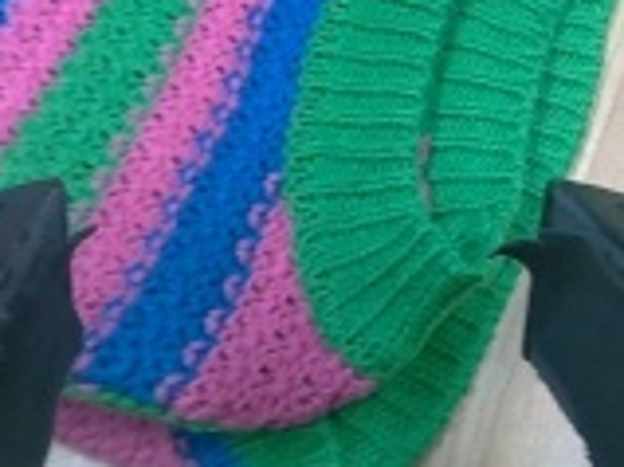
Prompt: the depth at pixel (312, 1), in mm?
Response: Approximately 157 millimetres

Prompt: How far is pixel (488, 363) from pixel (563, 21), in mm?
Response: Approximately 67 millimetres

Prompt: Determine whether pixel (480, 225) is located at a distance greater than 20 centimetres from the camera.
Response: No

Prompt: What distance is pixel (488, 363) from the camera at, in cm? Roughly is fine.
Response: Approximately 14 centimetres

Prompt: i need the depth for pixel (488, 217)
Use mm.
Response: Approximately 145 millimetres

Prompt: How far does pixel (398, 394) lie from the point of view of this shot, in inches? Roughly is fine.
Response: Approximately 5 inches

